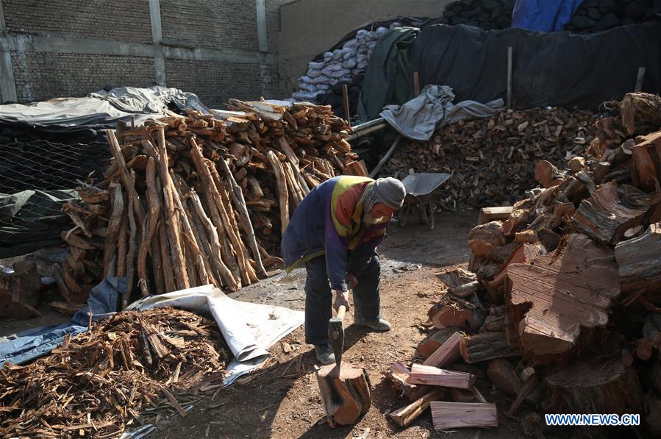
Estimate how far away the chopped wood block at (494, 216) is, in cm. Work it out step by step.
Opposite edges: (478, 216), (512, 211)
Real size: about 32.9 cm
Size in the image = sqrt((512 - 478)^2 + (216 - 211)^2) = 34 px
Focal length: about 460 px
Depth = focal length * real size / size in the image = 460 * 32.9 / 34 = 445.1 cm
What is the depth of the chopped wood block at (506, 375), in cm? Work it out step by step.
Opposite edges: (496, 359), (514, 396)
Real size: about 27.6 cm
Size in the image = sqrt((514 - 496)^2 + (396 - 359)^2) = 41 px
Depth = focal length * real size / size in the image = 460 * 27.6 / 41 = 309.7 cm
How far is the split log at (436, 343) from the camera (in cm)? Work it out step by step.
Opposite edges: (418, 356), (450, 328)
Real size: about 33.5 cm
Size in the image = sqrt((450 - 418)^2 + (356 - 328)^2) = 43 px
Depth = focal length * real size / size in the image = 460 * 33.5 / 43 = 358.4 cm
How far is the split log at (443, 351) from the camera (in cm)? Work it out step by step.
Opposite edges: (428, 366), (462, 333)
Real size: about 33.9 cm
Size in the image = sqrt((462 - 428)^2 + (366 - 333)^2) = 47 px
Depth = focal length * real size / size in the image = 460 * 33.9 / 47 = 331.8 cm
